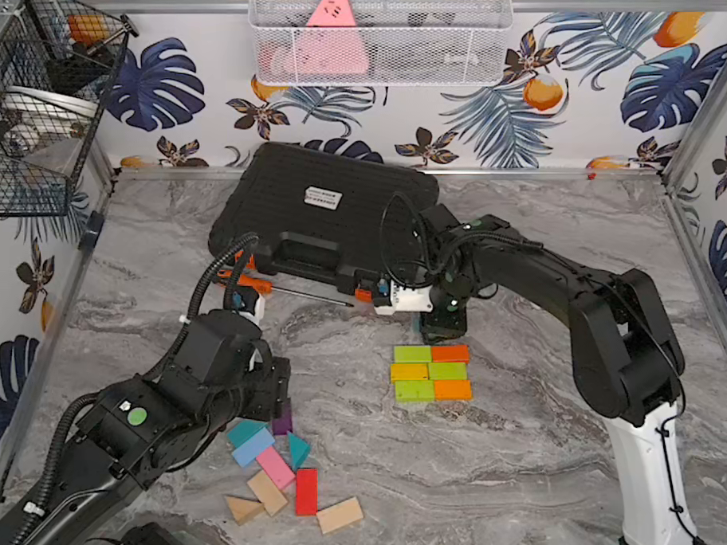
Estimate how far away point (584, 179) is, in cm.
125.9
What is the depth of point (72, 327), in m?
1.015
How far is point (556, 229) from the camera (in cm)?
116.1
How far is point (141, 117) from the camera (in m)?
1.178
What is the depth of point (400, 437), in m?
0.895
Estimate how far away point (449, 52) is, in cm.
96.9
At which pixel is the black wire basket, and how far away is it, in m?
(13, 127), 0.848 m
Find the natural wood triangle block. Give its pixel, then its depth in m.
(241, 508), 0.811 m
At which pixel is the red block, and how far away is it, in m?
(307, 478), 0.845 m
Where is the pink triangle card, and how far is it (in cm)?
(331, 34), 94.0 cm
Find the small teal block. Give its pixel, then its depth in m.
(299, 452), 0.861 m
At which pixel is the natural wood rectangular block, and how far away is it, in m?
(332, 517), 0.815 m
